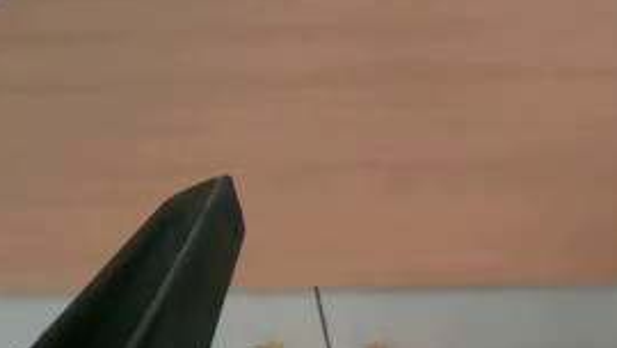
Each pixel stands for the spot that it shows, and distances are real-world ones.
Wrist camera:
Please give distance of the spot at [60, 30] from the spot at [567, 46]. Answer in a sentence.
My estimate is 54.1 cm.
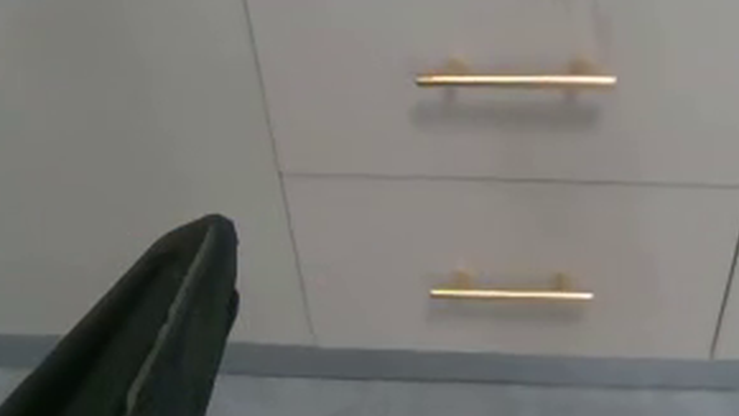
Please give distance of the spot at [447, 350] from the spot at [93, 19]. Answer in a sentence.
My estimate is 46.6 cm.
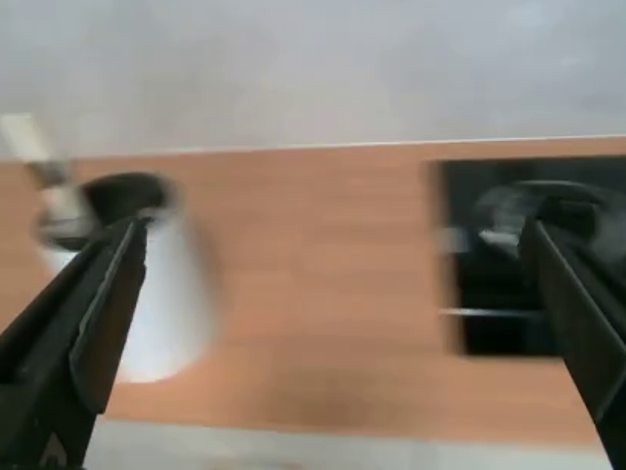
Please give distance of the spot at [104, 23] from the spot at [305, 84]. Answer in a sentence.
My estimate is 36.4 cm.
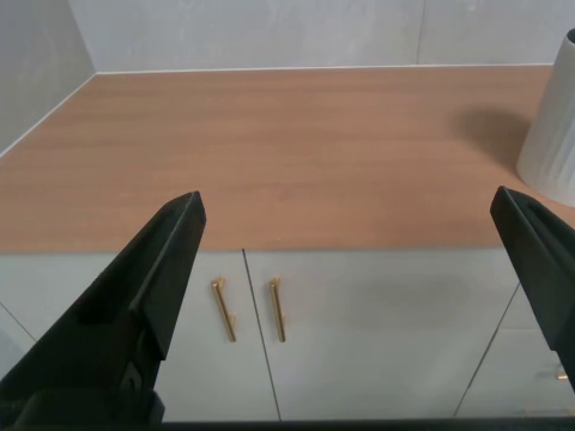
Please give distance of the spot at [259, 23] from the spot at [563, 406]. Answer in a sentence.
My estimate is 113.3 cm.
